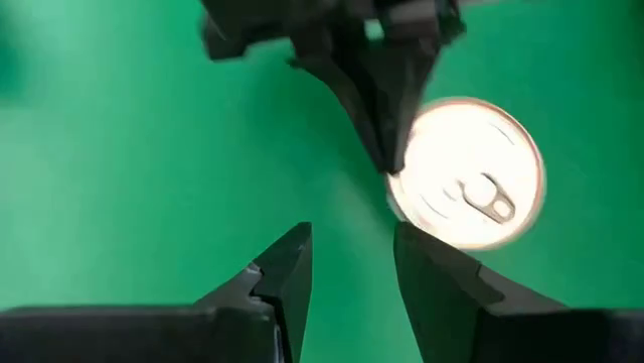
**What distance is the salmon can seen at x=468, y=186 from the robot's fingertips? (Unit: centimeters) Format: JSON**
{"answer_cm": 10.7}

